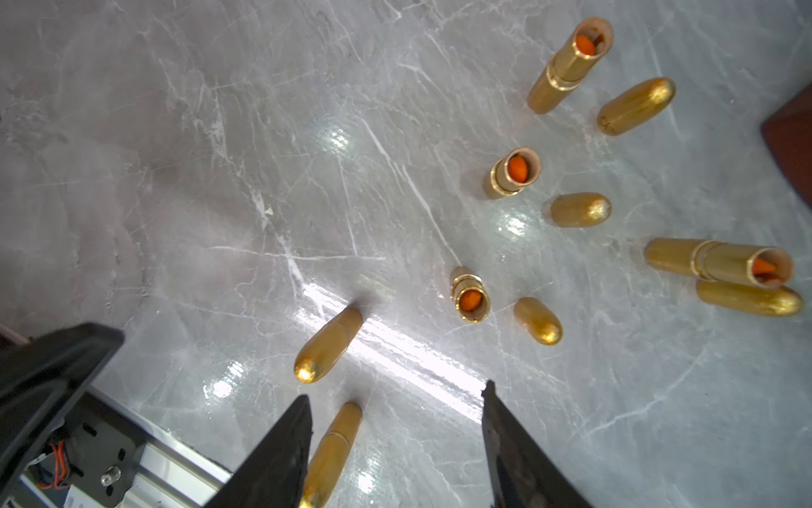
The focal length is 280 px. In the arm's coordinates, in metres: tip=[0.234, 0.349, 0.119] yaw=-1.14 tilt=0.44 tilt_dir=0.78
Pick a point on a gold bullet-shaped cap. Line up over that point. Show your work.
Gold bullet-shaped cap: pixel (328, 344)
Spot straight below the gripper: (423, 317)
Offset right in the picture ≈ -0.047 m
Offset up in the picture ≈ -0.001 m
Picture right, in the arm's axes = (cos(yaw), sin(yaw)) = (cos(-1.14), sin(-1.14)) = (0.418, -0.909)
Picture up, in the arm's axes = (-sin(yaw), cos(yaw)) = (0.909, 0.418)
Move = offset right × picture right + offset up × picture up = -0.047 × (0.418, -0.909) + (-0.001) × (0.909, 0.418) = (-0.021, 0.042) m
New position = tip + move = (0.234, 0.349) + (-0.021, 0.042) = (0.213, 0.391) m
Distance to move = √((-0.021)² + 0.042²) = 0.047 m
Lined up before the move (within 0.02 m)? 0.047 ≥ 0.02, so no
